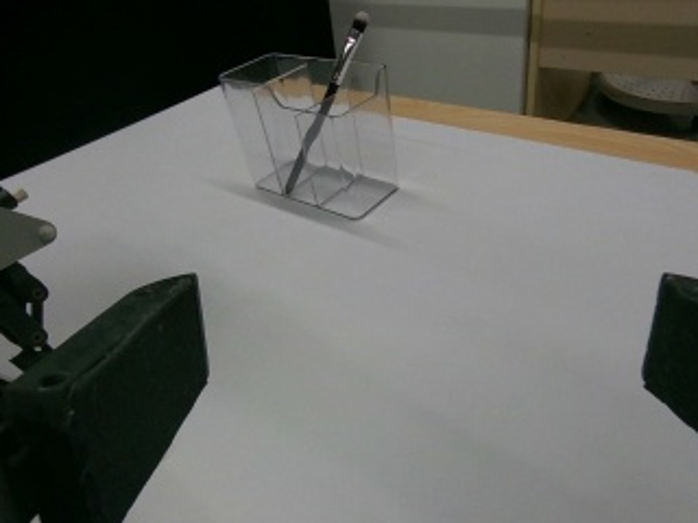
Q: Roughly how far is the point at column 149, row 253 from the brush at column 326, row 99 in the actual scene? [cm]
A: 18.2 centimetres
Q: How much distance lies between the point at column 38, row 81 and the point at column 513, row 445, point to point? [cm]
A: 116.7 centimetres
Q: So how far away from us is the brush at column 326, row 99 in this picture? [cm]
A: 36.5 centimetres
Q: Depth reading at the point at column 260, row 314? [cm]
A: 30.4 centimetres
